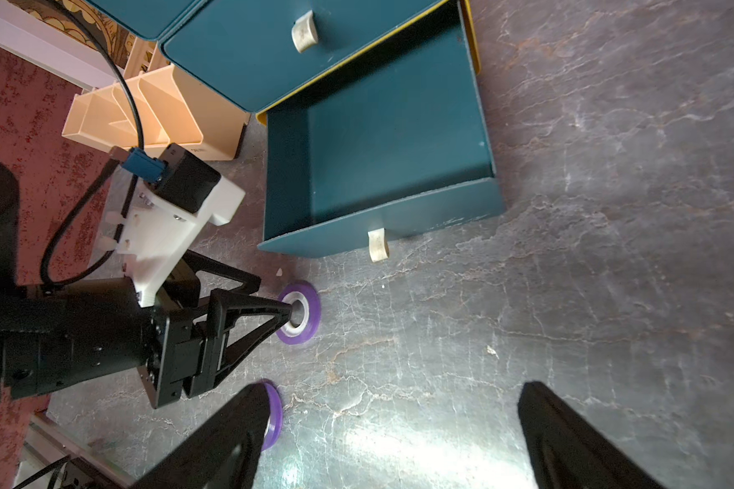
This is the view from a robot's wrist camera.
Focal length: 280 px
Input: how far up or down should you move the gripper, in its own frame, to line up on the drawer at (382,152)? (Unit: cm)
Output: 3.8 cm up in the wrist view.
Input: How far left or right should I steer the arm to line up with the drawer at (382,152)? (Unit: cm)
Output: 0.9 cm to the left, roughly.
